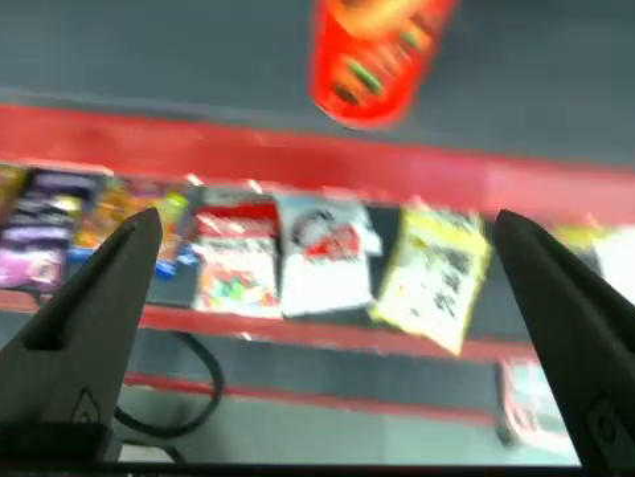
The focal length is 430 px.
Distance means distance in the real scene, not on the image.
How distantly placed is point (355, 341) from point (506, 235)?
0.558 meters

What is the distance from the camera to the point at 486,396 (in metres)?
1.017

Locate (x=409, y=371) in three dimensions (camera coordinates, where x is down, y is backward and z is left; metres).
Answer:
(0.309, -1.024, -0.211)

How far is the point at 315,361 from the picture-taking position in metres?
1.014

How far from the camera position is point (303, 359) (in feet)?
3.320

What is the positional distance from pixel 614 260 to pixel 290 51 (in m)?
0.698

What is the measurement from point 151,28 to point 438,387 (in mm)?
952

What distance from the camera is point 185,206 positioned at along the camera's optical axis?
2.212 feet

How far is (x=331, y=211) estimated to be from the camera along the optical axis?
668 millimetres

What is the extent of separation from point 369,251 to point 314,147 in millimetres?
419

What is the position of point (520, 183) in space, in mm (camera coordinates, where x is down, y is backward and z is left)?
(-35, -283, -128)

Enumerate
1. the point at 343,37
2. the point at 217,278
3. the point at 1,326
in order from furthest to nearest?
the point at 1,326 → the point at 217,278 → the point at 343,37

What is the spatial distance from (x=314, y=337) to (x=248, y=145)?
441mm

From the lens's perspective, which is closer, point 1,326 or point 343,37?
point 343,37

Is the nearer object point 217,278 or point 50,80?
point 50,80

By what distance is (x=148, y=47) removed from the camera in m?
0.291

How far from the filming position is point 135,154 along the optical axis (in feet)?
0.895

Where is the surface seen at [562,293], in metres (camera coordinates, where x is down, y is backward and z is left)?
(0.012, -0.095, -0.052)

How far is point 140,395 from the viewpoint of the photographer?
100.6 centimetres

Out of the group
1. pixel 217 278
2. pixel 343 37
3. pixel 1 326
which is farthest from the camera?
pixel 1 326

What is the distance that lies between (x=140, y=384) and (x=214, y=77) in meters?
0.885

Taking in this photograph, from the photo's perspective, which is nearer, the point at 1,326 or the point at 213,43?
the point at 213,43

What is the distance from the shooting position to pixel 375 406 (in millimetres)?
996
